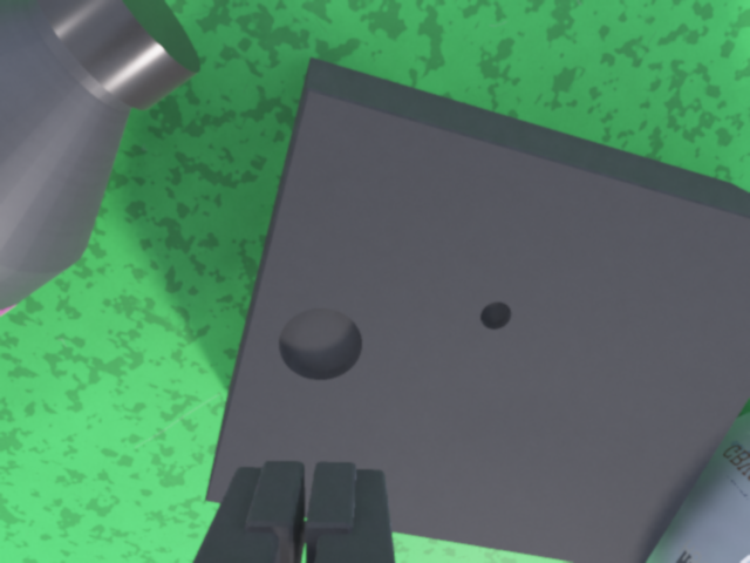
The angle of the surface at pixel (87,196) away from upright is 16°.
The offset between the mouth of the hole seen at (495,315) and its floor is 3 mm.
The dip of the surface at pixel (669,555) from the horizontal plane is 81°.
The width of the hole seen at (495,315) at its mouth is 7 mm.
